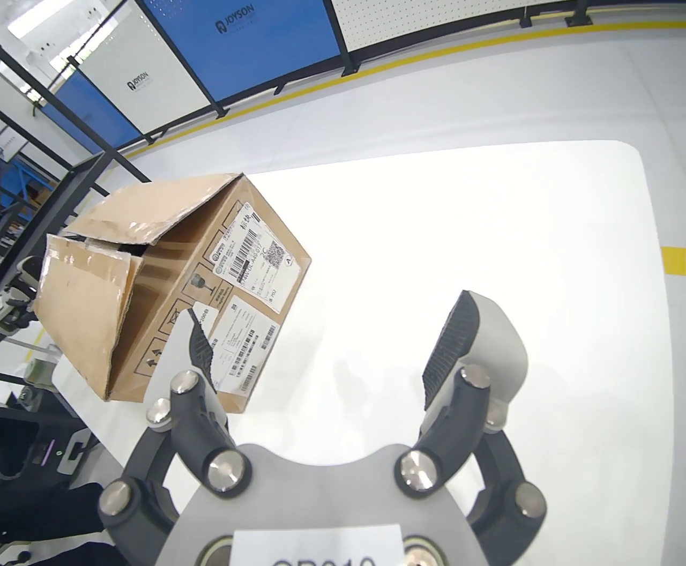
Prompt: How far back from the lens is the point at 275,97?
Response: Approximately 2.286 m

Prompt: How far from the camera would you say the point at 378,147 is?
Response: Approximately 1.423 m

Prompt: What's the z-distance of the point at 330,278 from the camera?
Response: Approximately 0.361 m

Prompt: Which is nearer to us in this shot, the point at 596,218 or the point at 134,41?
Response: The point at 596,218

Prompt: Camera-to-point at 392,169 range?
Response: Approximately 0.396 m

